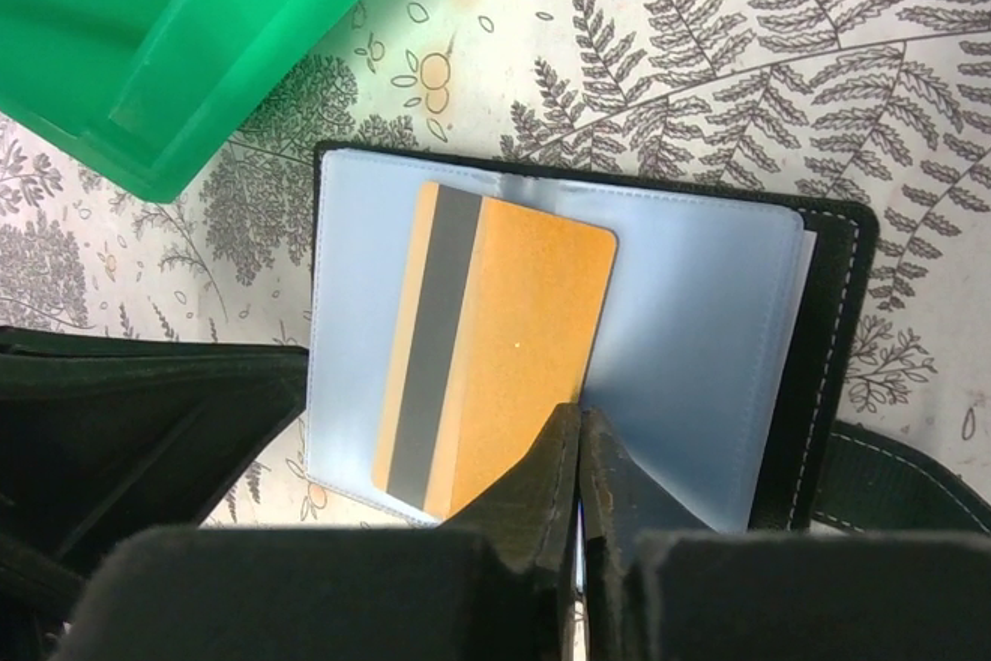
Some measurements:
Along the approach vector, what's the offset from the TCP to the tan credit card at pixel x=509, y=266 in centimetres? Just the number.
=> 3.1
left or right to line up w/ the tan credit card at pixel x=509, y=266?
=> left
